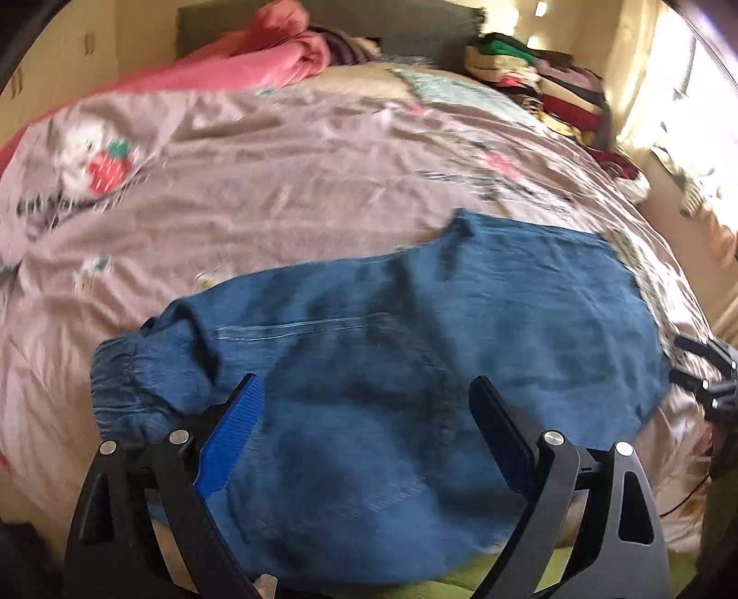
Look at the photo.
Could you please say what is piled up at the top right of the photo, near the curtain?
A stack of folded clothes
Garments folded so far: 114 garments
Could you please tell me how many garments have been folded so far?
So far, 114 garments have been folded.
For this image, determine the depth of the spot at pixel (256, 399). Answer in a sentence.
It's 0.098 m away.
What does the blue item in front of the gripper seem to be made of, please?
Denim fabric
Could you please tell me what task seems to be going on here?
Folding or spreading out clothing
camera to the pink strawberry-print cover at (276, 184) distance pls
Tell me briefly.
0.248 m, roughly.
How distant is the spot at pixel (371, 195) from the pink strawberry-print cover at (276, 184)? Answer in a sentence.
I get 0.094 m.
